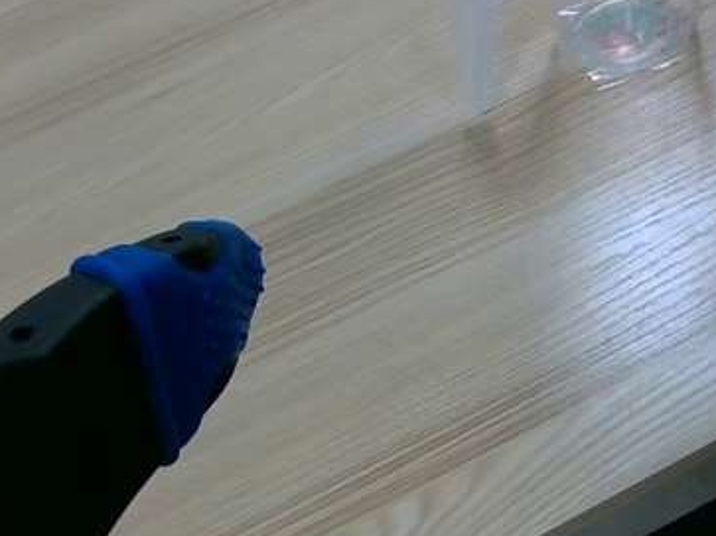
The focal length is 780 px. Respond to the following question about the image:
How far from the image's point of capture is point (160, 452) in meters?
0.103

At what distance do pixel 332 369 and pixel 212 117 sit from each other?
0.632 feet

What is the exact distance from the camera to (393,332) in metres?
0.336

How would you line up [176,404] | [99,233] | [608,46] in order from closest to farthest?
[176,404] < [608,46] < [99,233]

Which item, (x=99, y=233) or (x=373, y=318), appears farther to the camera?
(x=99, y=233)

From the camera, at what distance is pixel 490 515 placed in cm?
27.9

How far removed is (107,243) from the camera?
0.425 metres

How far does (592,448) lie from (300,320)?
14.1 centimetres

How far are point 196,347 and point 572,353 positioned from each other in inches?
8.85

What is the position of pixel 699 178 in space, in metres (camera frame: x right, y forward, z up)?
(0.150, 0.325, 0.039)

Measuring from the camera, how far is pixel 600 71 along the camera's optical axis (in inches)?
14.88

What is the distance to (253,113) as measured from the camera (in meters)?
0.448

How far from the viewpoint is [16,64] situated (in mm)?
557

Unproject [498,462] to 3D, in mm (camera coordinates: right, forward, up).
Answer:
(52, 289, -72)

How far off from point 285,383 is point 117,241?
141mm

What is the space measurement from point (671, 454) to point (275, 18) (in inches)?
14.14

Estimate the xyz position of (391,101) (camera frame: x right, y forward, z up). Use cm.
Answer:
(1.8, 41.7, 9.0)

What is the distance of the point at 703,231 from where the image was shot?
0.311 metres

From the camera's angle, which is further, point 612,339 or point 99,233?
point 99,233

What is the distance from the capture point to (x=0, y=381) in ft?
0.249

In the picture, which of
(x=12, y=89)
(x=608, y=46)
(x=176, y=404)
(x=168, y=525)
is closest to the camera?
(x=176, y=404)

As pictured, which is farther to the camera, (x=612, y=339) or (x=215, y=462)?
(x=215, y=462)

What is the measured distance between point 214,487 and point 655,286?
19.5 cm
